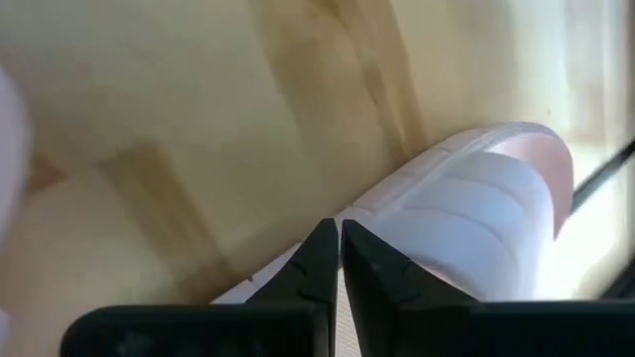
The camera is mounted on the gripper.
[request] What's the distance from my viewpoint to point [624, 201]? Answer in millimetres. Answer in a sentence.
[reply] I'd say 278 millimetres.
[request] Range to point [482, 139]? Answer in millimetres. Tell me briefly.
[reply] Looks like 161 millimetres.
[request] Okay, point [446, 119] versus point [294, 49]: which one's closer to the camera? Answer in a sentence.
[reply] That's point [294, 49].
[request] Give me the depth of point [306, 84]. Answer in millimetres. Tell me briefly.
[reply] Close to 119 millimetres.
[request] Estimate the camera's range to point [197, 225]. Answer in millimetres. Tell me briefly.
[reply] 108 millimetres or so.
